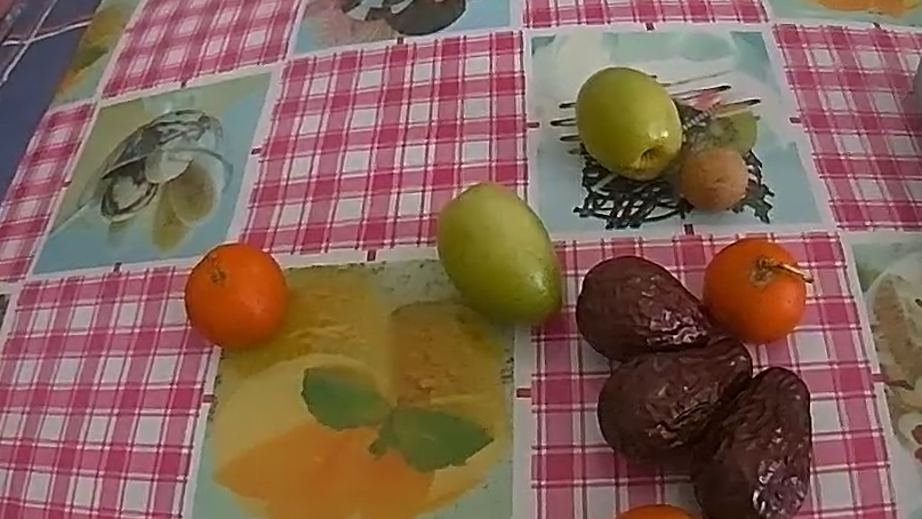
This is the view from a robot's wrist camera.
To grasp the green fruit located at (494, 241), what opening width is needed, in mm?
Around 35 millimetres across.

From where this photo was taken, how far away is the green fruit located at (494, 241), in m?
Roughly 0.226 metres from the viewpoint.

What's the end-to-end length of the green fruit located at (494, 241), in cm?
4.9 centimetres or so.

